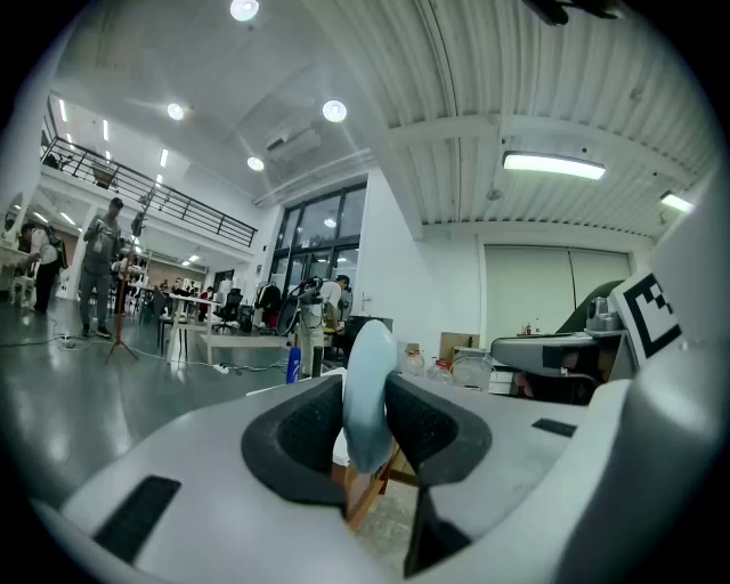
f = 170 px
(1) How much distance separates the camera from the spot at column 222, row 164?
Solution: 13 feet
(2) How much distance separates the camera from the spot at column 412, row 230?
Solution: 9 feet
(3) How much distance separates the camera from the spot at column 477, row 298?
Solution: 8 feet
